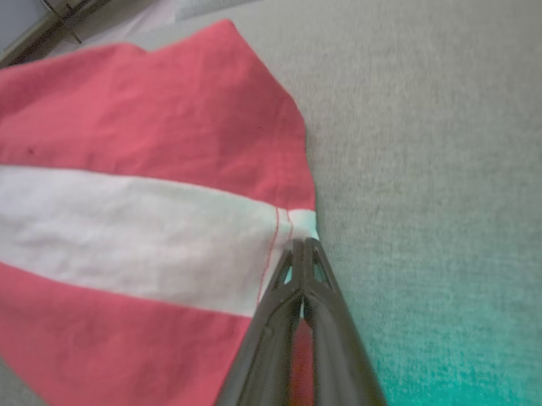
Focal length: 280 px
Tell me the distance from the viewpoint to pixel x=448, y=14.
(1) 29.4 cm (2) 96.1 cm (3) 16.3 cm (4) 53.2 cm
3

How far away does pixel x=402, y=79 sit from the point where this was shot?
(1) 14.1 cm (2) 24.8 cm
1

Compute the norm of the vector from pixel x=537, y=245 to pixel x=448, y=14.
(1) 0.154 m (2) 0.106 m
1

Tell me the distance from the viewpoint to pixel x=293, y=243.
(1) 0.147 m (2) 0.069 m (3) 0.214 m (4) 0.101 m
4

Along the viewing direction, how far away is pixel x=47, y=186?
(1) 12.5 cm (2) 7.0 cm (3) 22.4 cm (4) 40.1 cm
1

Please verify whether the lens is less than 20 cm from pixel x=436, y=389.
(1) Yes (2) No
1

